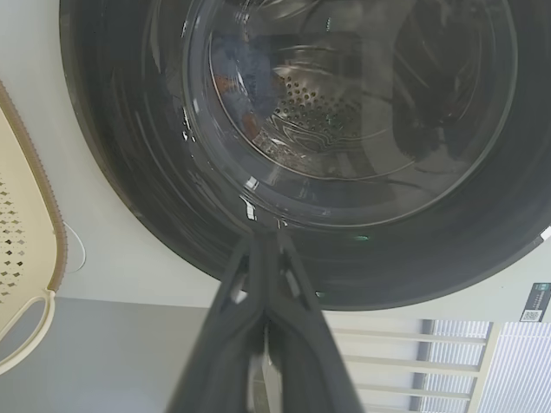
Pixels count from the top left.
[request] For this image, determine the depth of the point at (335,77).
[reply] The camera is 383 mm from the point at (335,77).
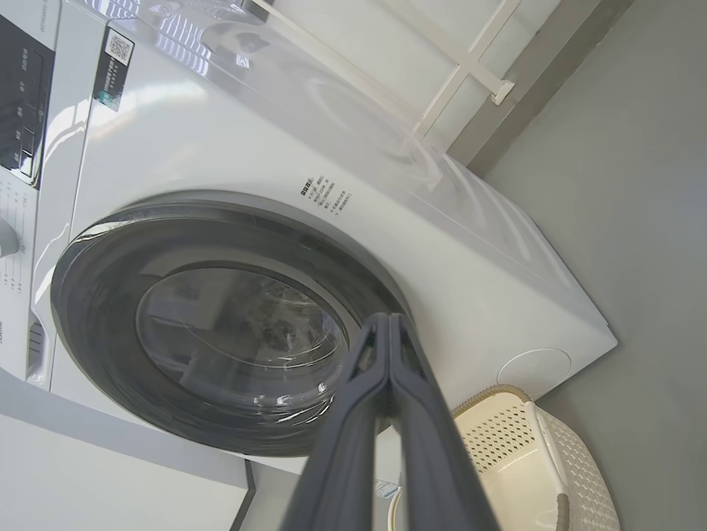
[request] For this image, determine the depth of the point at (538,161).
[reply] The camera is 865 mm from the point at (538,161).
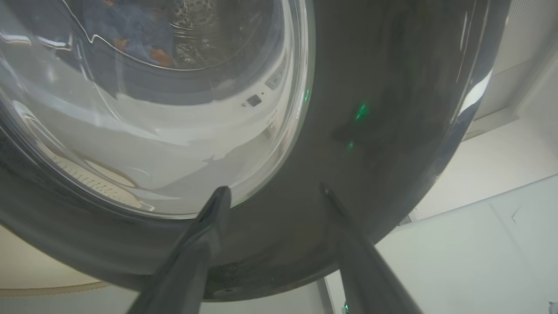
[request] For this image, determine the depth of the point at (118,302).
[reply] The camera is 440 mm from the point at (118,302).
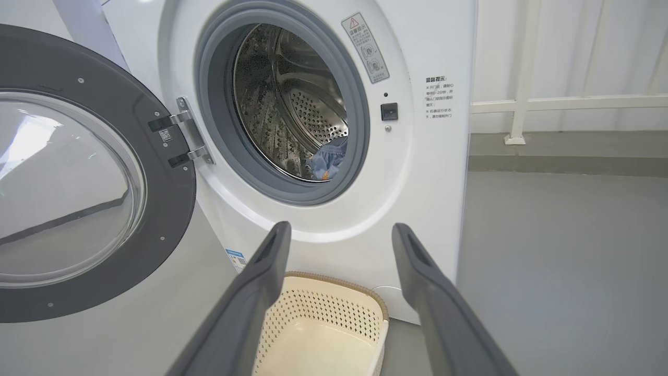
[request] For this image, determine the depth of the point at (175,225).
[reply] The camera is 497 mm from the point at (175,225).
